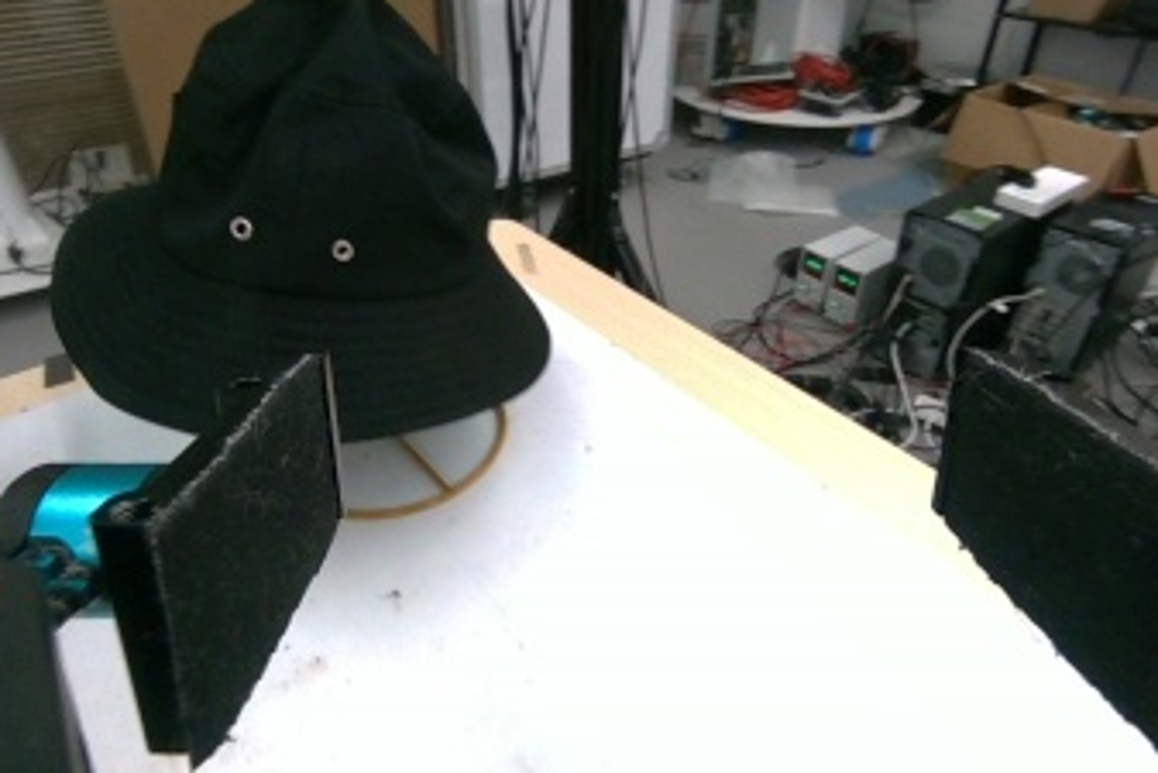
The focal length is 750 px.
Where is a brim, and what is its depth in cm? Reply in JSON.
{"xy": [166, 334], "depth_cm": 33.6}
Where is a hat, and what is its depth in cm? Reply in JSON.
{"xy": [300, 245], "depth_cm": 33.0}
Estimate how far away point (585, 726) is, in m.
0.34
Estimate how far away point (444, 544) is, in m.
0.43
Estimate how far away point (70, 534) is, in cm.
7.1
